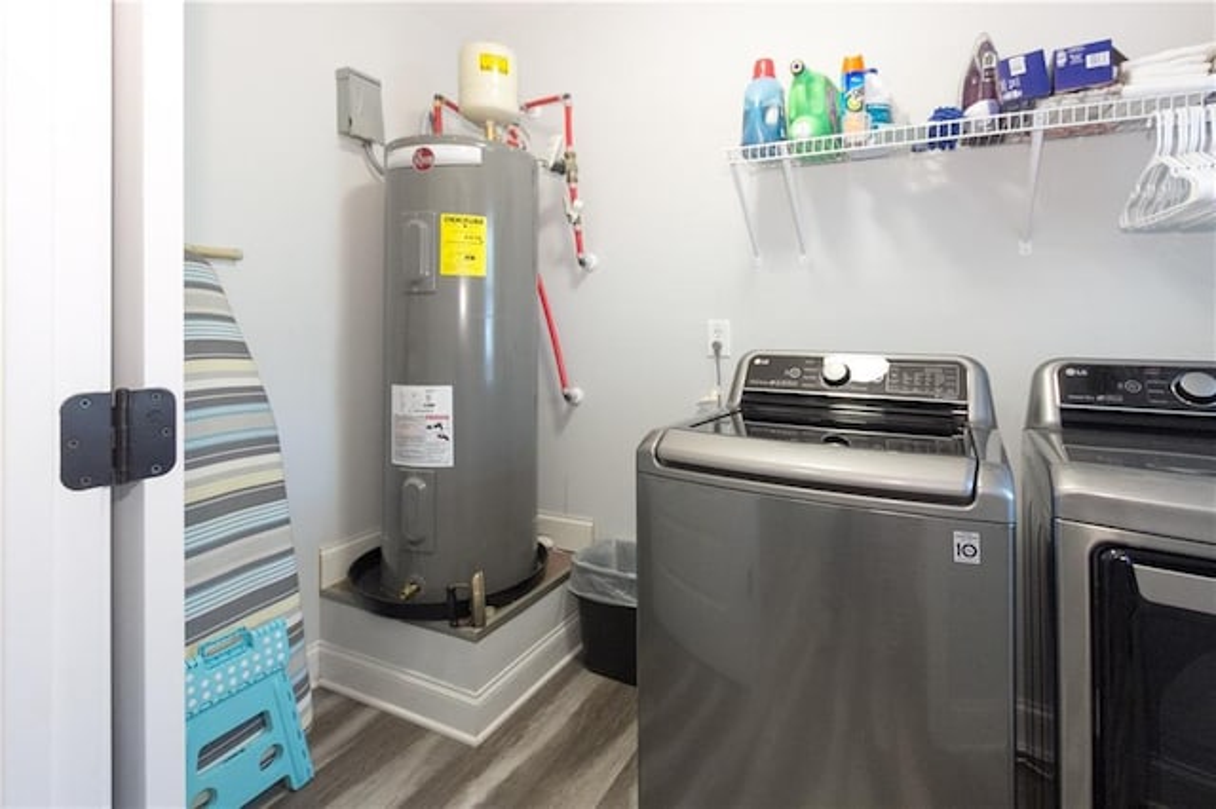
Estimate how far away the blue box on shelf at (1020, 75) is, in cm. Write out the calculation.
Endpoints: (1023, 52), (1023, 107)
Physical span ~ 12.1 cm
Span in pixels = 107 - 52 = 55 px
Focal length ~ 640 px
Distance = focal length * physical span / span in pixels = 640 * 12.1 / 55 = 140.8 cm
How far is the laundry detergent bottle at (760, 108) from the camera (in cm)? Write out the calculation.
Endpoints: (765, 57), (762, 158)
Physical span ~ 27.2 cm
Span in pixels = sqrt((765 - 762)**2 + (158 - 57)**2) = 101 px
Distance = focal length * physical span / span in pixels = 640 * 27.2 / 101 = 172.4 cm
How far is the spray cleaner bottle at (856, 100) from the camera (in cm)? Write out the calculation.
Endpoints: (851, 55), (855, 147)
Physical span ~ 23.1 cm
Span in pixels = sqrt((855 - 851)**2 + (147 - 55)**2) = 92 px
Distance = focal length * physical span / span in pixels = 640 * 23.1 / 92 = 160.7 cm
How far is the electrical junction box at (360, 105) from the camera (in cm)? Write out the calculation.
Endpoints: (358, 70), (361, 142)
Physical span ~ 22.5 cm
Span in pixels = sqrt((361 - 358)**2 + (142 - 70)**2) = 72 px
Distance = focal length * physical span / span in pixels = 640 * 22.5 / 72 = 200.0 cm
